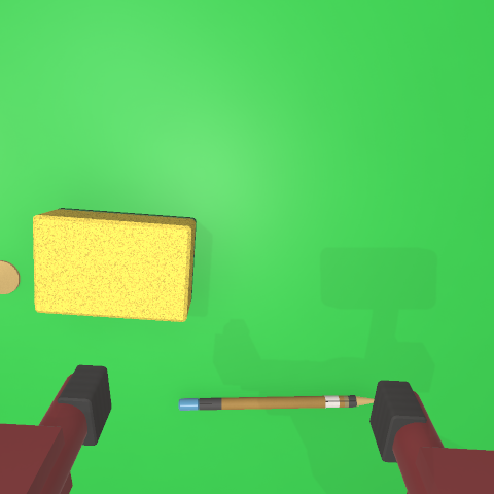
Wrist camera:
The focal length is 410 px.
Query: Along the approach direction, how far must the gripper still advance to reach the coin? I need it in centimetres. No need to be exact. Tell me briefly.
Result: 14cm more.
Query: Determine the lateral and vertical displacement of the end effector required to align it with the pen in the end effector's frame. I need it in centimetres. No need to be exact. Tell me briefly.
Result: Approximately 2cm right and 13cm down.
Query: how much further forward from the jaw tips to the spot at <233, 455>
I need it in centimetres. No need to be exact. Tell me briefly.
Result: About 12cm.
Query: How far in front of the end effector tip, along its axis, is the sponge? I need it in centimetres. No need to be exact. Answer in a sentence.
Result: It's 11cm.
